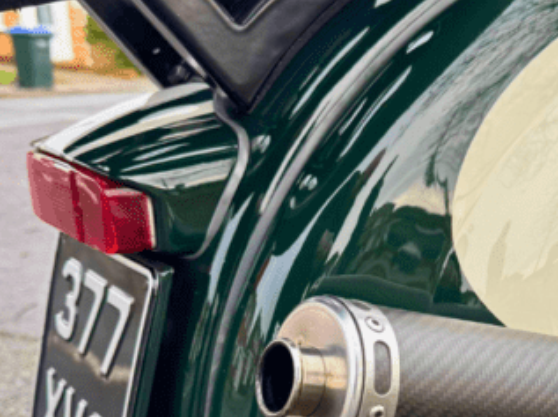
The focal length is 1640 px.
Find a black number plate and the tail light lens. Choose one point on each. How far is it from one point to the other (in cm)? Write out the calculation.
Black number plate: pixel (95, 387), depth ≈ 111.2 cm
Tail light lens: pixel (90, 206), depth ≈ 105.4 cm
Difference in the image plane ≈ 11.9 cm
Depth difference = 111.2 − 105.4 = 5.8 cm
Straight-line distance = √(difference in the image plane² + depth difference²) = √(11.9² + 5.8²) = 13.2 cm
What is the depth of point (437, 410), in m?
0.873
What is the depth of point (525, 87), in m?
1.030
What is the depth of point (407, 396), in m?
0.860
